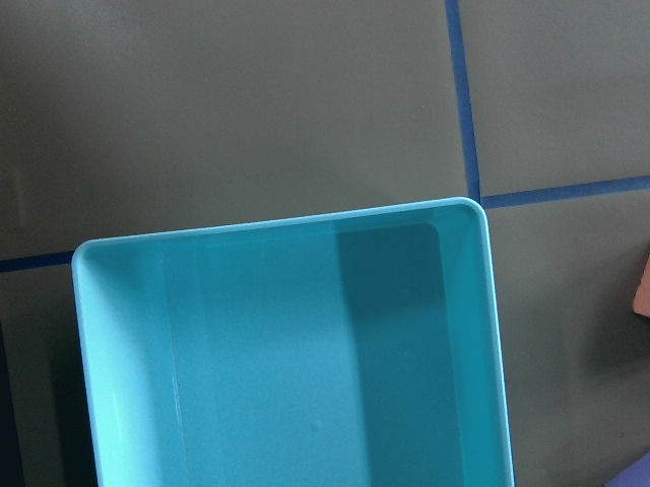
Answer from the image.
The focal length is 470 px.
Question: How far does the point at (81,306) lie from the point of view of this shot?
Answer: 288 millimetres

Question: Guess how far the point at (401,195) is from the lens.
Answer: 367 millimetres

Question: Could you work out the distance between the point at (81,306) and the point at (466,207)?
Answer: 237 millimetres

Question: I want the one farther from the camera, the point at (186,159) or the point at (115,443).
Answer: the point at (186,159)

Question: Please compute the straight-line distance between the point at (391,174) and the point at (401,195).
Answer: 18 millimetres

Question: Work out whether the point at (466,207) or the point at (519,163) is the more distant one.
Answer: the point at (519,163)

Question: Range to the point at (391,174)?
Answer: 367 millimetres

